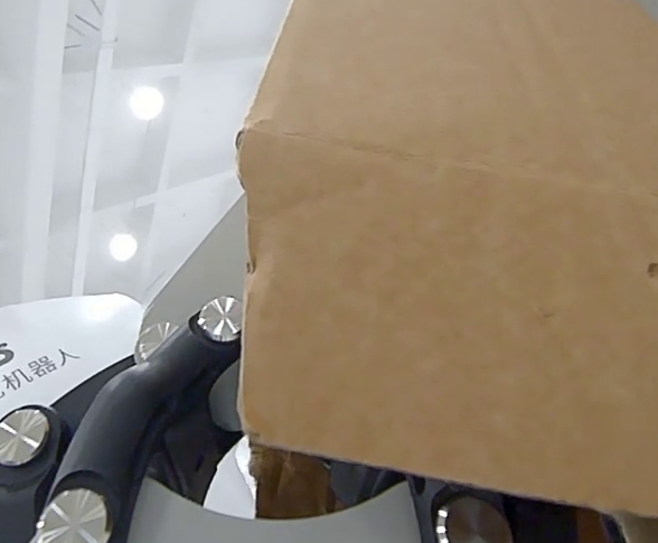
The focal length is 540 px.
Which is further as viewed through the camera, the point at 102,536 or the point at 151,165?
the point at 151,165

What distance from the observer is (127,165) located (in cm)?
386.4

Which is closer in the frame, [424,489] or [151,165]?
[424,489]

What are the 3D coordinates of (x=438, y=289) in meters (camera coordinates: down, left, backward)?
(0.002, -0.011, -0.063)

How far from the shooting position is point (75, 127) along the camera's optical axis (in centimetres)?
337.7

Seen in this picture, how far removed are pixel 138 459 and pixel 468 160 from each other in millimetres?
57

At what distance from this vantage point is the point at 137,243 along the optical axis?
4335mm

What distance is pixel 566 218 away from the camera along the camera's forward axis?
65 millimetres

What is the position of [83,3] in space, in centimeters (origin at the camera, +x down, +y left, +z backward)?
(-161.1, 155.8, -297.7)

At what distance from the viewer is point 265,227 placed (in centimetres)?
6.4

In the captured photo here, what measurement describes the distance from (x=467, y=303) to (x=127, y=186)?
427.4cm

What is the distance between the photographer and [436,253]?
64 millimetres

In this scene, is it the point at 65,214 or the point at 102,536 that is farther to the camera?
the point at 65,214

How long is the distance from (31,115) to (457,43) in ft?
11.929

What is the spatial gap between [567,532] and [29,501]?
0.068 m

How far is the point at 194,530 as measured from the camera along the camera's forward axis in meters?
0.067

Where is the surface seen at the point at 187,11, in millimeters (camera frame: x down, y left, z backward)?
(-1802, 1058, -3498)

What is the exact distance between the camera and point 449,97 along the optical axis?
0.076m

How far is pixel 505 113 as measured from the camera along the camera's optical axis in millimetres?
75
